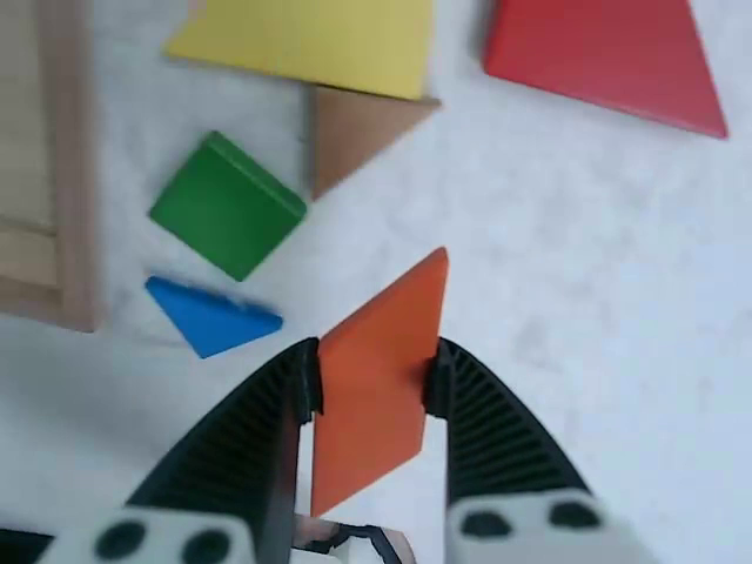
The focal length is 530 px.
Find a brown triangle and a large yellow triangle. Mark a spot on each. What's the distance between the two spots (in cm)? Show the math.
Brown triangle: pixel (354, 134), depth ≈ 15.1 cm
Large yellow triangle: pixel (317, 42), depth ≈ 13.9 cm
Difference across the image ≈ 2.2 cm
Depth difference = 15.1 - 13.9 = 1.2 cm
Straight-line distance = √(difference across the image² + depth difference²) = √(2.2² + 1.2²) = 2.5 cm
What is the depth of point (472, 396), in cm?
10.6
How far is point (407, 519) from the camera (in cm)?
24.9
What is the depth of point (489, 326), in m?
0.189
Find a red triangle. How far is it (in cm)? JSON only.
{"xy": [599, 52], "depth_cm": 13.4}
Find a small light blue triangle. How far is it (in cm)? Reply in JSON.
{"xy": [210, 314], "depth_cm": 18.5}
